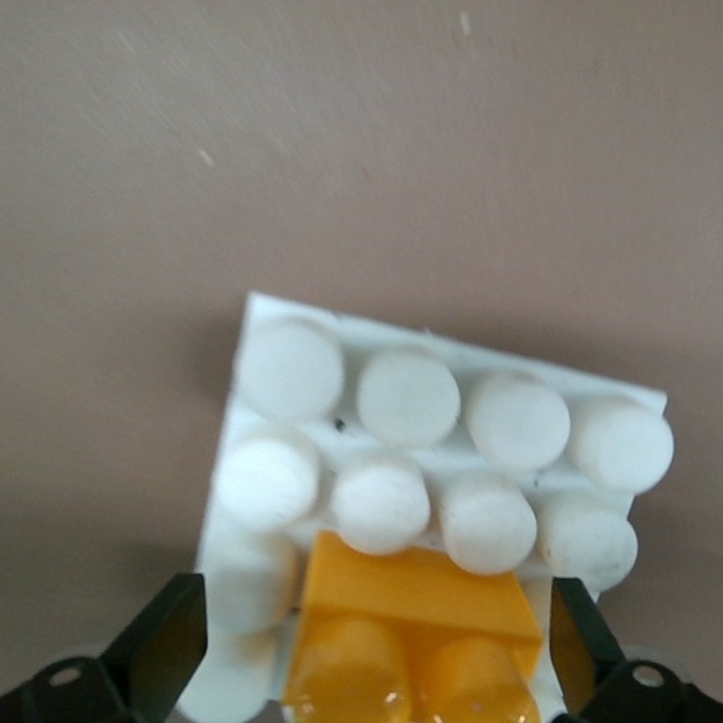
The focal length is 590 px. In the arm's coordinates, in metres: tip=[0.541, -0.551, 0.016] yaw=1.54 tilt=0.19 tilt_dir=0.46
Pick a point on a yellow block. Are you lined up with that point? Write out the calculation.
Yellow block: pixel (413, 618)
Spot straight below the gripper: (380, 588)
Gap right in the image ≈ 0.008 m
Gap up in the image ≈ 0.004 m
Image right, in the arm's axes = (cos(yaw), sin(yaw)) = (cos(1.54), sin(1.54)) = (0.031, 1.000)
Image up, in the arm's axes = (-sin(yaw), cos(yaw)) = (-1.000, 0.031)
Move = gap right · image right + gap up · image up = 0.008 · (0.031, 1.000) + 0.004 · (-1.000, 0.031) = (-0.004, 0.008) m
Goal = tip + move = (0.541, -0.551) + (-0.004, 0.008) = (0.537, -0.543) m
Distance to move = √((-0.004)² + 0.008²) = 0.009 m
Lined up (within 0.02 m)? 0.009 < 0.02, so yes
